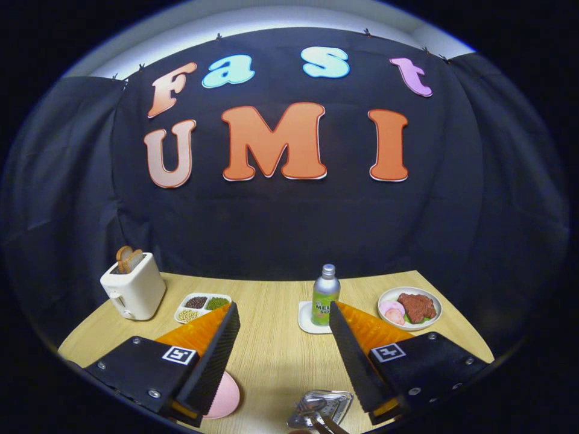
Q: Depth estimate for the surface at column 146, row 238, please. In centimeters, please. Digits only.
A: 81
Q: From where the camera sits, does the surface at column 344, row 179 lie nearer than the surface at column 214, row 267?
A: Yes
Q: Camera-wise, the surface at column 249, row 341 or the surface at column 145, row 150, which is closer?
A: surface at column 249, row 341
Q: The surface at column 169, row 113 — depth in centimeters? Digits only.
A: 62
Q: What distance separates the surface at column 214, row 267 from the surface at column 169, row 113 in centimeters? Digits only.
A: 82
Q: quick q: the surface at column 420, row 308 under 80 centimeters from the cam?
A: Yes
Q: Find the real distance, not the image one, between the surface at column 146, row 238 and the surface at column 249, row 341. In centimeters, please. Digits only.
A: 80
